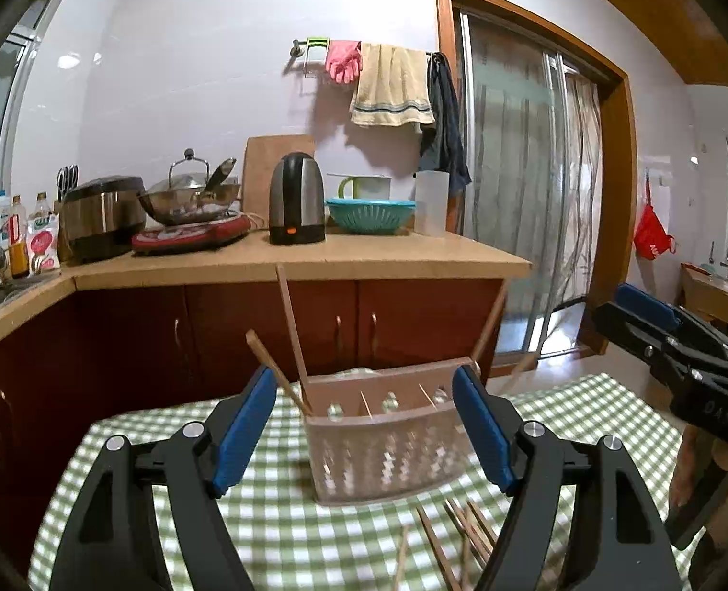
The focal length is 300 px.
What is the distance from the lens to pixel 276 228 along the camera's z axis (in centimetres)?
68.6

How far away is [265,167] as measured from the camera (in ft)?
3.069

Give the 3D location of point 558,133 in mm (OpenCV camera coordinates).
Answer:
(1089, -910, 1200)

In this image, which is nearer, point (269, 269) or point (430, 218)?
point (269, 269)

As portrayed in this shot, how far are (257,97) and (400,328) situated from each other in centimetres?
97.9

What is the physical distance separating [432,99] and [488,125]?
0.579 meters

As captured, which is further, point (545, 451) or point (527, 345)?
point (527, 345)

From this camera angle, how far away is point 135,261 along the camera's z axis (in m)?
0.564

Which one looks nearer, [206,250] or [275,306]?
[275,306]

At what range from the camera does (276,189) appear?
64.1 centimetres

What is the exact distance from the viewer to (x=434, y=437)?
0.807ft

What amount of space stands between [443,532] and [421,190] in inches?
35.55

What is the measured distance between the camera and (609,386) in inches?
17.01

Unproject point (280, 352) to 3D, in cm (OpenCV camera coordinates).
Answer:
(-18.0, 12.2, 61.0)

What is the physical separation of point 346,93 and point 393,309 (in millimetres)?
861

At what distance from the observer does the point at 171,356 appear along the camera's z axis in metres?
0.571

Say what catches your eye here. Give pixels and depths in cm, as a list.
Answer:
- holder (390, 446): 23.6 cm
- counter (317, 259): 55.0 cm
- checked table (279, 527): 22.9 cm

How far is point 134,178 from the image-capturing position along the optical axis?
658 mm
